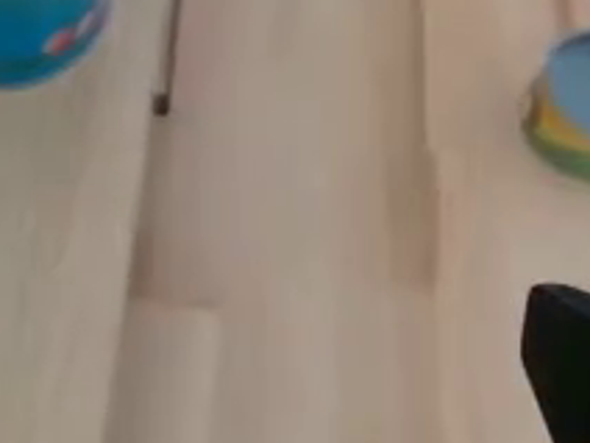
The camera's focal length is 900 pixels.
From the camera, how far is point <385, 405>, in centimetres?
38.1 centimeters.
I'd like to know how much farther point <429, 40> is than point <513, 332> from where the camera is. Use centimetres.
6.5 centimeters.
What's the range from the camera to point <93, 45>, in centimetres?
26.4 centimeters.
